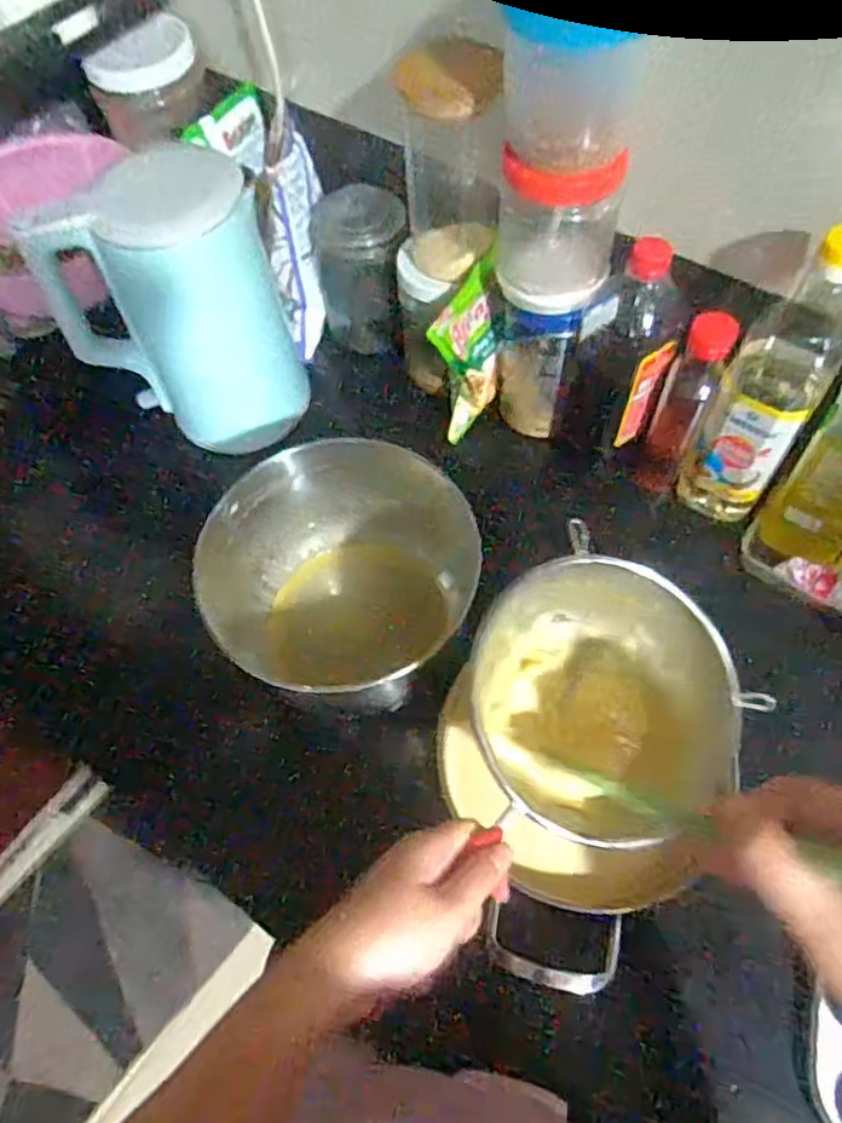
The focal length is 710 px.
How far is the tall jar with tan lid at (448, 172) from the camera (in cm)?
58.5
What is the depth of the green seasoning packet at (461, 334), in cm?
70.4
